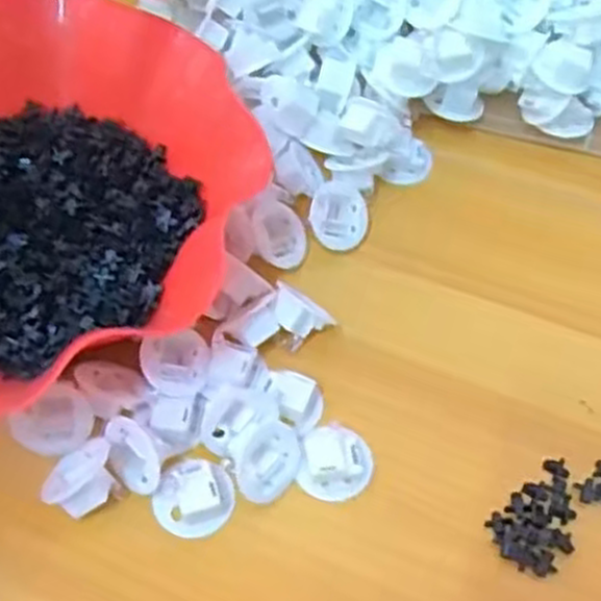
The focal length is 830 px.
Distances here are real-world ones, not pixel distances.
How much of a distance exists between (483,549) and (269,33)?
27.5 centimetres

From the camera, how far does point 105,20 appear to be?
395mm

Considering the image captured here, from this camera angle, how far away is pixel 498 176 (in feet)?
1.49

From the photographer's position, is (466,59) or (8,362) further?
(466,59)

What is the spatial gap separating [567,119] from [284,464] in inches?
8.97

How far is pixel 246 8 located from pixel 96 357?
0.648ft

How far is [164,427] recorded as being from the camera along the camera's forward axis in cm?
33.7

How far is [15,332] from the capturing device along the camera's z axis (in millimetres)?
356

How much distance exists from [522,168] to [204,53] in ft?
0.61

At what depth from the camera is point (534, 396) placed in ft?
1.18

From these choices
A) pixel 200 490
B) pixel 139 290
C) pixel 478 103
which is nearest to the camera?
pixel 200 490

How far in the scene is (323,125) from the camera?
405mm

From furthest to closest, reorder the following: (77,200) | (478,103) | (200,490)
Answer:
1. (478,103)
2. (77,200)
3. (200,490)

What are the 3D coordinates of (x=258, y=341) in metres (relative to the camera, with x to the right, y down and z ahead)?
(-0.018, 0.018, 0.356)

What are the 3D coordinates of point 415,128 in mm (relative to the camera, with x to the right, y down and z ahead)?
(59, -89, 433)

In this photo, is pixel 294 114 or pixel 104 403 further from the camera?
pixel 294 114

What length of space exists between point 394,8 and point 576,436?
22.7 centimetres

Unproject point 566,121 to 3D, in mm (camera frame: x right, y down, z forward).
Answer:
(134, -90, 423)

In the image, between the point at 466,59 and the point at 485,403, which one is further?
the point at 466,59

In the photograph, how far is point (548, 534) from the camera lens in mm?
325

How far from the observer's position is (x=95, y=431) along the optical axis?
338 mm

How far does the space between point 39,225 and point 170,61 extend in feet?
0.32

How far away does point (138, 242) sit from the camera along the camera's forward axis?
0.37m
